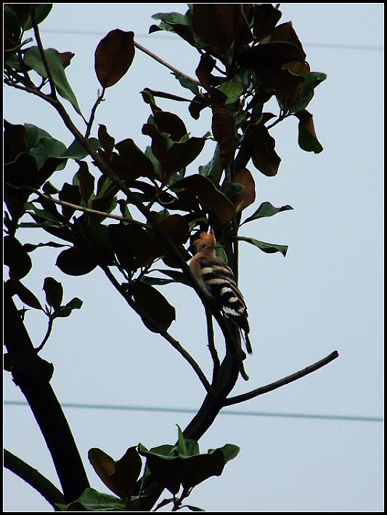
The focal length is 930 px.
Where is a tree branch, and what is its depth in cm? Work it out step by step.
Position in the image: (43, 403)
Opposite edges: (5, 291), (79, 494)
Size in the image = √((79 − 5)² + (494 − 291)²) = 216 px
True size ≈ 47.0 cm
Distance from the camera = focal length × true size / size in the image = 930 × 47.0 / 216 = 202.4 cm
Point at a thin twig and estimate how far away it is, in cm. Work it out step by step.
Position in the image: (80, 207)
Opposite edges: (5, 184), (150, 228)
Size in the image = √((150 − 5)² + (228 − 184)²) = 152 px
True size ≈ 31.6 cm
Distance from the camera = focal length × true size / size in the image = 930 × 31.6 / 152 = 193.3 cm
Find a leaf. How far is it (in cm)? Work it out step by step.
Position in the image: (94, 502)
Opposite edges: (56, 503), (125, 502)
Size in the image = √((125 − 56)² + (503 − 502)²) = 69 px
True size ≈ 14.5 cm
Distance from the camera = focal length × true size / size in the image = 930 × 14.5 / 69 = 195.4 cm
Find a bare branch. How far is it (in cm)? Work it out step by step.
Position in the image: (282, 381)
Opposite edges: (223, 404), (337, 356)
Size in the image = √((337 − 223)² + (404 − 356)²) = 124 px
True size ≈ 26.8 cm
Distance from the camera = focal length × true size / size in the image = 930 × 26.8 / 124 = 201.0 cm
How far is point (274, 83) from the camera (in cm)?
218.9
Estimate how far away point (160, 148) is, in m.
2.056
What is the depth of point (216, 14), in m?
2.161
